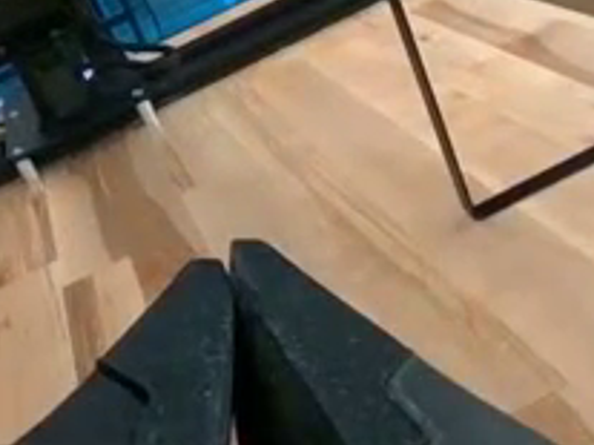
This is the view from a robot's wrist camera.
<question>What's the range from the camera to pixel (420,73)?</question>
<answer>43.1 centimetres from the camera.</answer>
<question>distance from camera to pixel (61,236)?</question>
<answer>I'd estimate 60.9 centimetres.</answer>
<question>camera to pixel (70,7) distance pls</question>
<answer>Around 70.8 centimetres.</answer>
<question>Distance between pixel (420,73) and pixel (1,124) please</question>
<answer>Straight line: 54.1 centimetres.</answer>
<question>Not the pixel distance, the real one: how far is pixel (520,104) from pixel (70,7)?</question>
<answer>approx 36.0 centimetres</answer>
<question>pixel (285,403) further than 19 centimetres from cam
Yes or no?</question>
<answer>no</answer>
